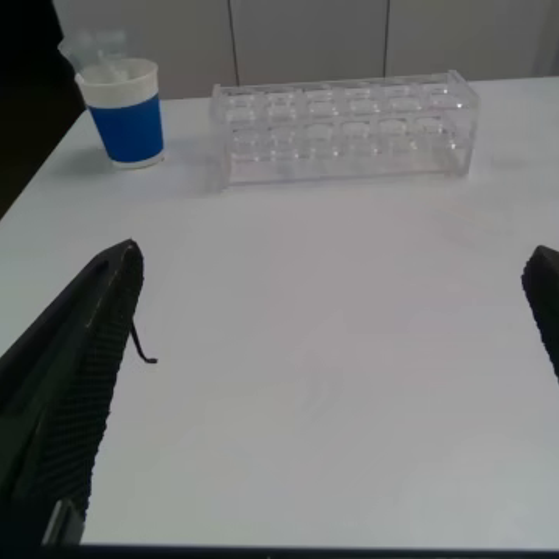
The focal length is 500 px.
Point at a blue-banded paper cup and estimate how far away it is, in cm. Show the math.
Location: (124, 101)
Opposite edges: (115, 61), (124, 167)
Size in pixels = √((124 - 115)² + (167 - 61)²) = 106 px
True size ≈ 10.2 cm
Depth = focal length × true size / size in pixels = 500 × 10.2 / 106 = 48.1 cm
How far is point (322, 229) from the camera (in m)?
0.419
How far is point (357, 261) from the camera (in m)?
0.385
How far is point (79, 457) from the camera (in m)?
0.082
